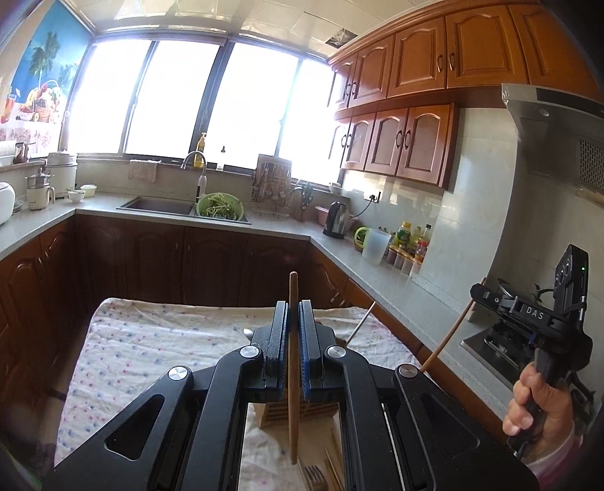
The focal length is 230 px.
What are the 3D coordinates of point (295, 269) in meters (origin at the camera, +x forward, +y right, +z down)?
(1.419, 0.032, 0.131)

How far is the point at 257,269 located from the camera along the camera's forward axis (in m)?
1.347

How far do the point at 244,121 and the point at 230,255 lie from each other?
1.157 m

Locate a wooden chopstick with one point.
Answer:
(293, 434)

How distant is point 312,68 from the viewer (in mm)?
1667

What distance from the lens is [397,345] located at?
0.579 m

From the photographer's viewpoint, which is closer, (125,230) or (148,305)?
(148,305)

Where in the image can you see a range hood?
(559, 140)

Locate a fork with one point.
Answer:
[315, 478]

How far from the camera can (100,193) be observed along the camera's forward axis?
123.6cm

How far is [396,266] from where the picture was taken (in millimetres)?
1145

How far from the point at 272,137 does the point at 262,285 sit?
122.8cm

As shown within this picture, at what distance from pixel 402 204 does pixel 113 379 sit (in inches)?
64.11

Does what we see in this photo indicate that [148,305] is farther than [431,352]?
No

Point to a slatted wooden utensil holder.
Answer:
[279, 416]

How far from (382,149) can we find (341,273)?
2.591 ft

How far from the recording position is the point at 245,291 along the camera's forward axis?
1.369 m

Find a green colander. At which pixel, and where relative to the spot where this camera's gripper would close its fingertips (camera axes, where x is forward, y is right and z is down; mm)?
(218, 202), offset (1311, -464, -330)

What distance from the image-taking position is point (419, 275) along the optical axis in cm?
97.9

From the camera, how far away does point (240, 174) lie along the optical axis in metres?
1.652

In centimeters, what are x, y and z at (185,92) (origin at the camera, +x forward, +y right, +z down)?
(145.0, -85.6, -126.5)

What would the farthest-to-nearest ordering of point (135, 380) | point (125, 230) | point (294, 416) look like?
point (125, 230) > point (135, 380) > point (294, 416)

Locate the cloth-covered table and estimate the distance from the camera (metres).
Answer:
[151,340], 0.405 metres
